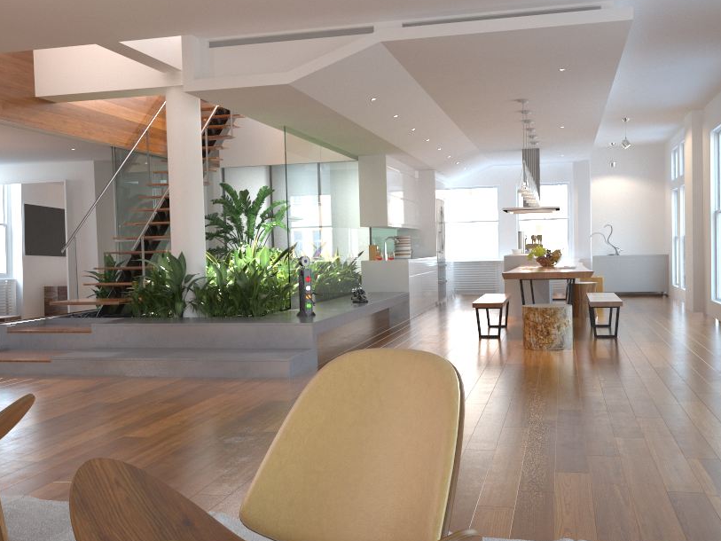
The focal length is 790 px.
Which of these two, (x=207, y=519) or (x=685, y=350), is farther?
(x=685, y=350)

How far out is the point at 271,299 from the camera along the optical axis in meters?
7.93

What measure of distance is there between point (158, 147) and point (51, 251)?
259cm

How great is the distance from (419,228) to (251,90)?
7.28 meters

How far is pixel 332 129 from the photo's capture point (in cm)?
849

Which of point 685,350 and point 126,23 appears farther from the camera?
point 685,350

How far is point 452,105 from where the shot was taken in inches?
341

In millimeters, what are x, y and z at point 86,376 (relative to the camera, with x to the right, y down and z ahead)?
(-2243, 869, 6482)

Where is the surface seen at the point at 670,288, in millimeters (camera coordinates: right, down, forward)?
(5428, 318, 13619)

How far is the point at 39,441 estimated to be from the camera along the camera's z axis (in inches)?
168

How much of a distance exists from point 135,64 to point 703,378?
5.76 m

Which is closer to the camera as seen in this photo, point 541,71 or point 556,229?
point 541,71

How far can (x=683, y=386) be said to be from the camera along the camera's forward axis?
207 inches

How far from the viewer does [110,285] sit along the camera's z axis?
841cm

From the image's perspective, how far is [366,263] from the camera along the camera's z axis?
1097 centimetres

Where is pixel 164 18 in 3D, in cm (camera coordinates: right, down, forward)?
(-143, -184, 582)

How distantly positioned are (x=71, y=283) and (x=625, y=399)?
8869 millimetres

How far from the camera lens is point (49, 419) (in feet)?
15.8

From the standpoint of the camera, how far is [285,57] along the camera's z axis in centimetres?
622

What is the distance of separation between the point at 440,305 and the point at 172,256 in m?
6.45

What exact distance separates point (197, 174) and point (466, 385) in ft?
11.8

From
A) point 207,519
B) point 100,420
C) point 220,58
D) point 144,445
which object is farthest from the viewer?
point 220,58

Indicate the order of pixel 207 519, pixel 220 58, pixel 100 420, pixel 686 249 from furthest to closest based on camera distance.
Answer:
1. pixel 686 249
2. pixel 220 58
3. pixel 100 420
4. pixel 207 519
